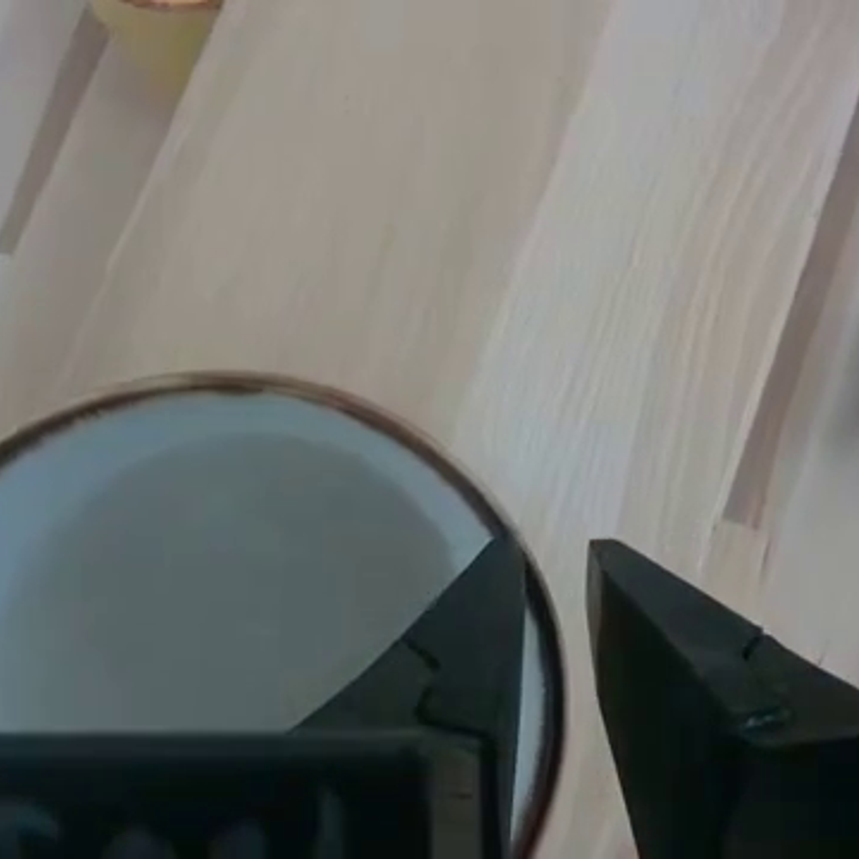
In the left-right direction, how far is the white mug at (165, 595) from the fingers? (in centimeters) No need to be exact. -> left by 5 cm
